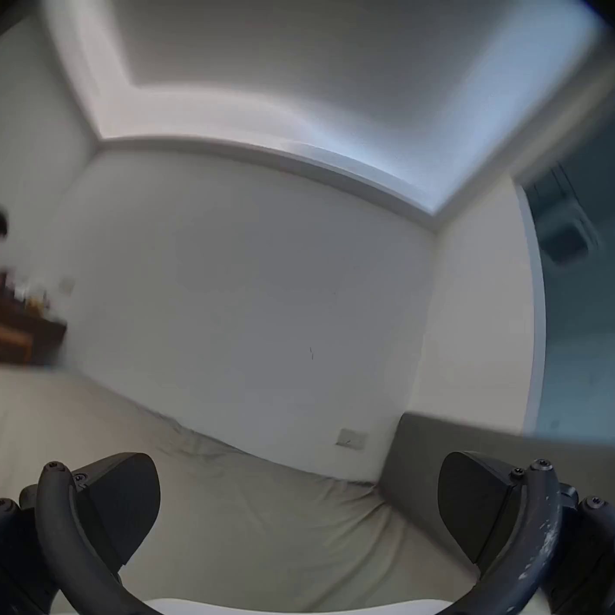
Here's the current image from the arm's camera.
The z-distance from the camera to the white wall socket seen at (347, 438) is 134.2 cm.
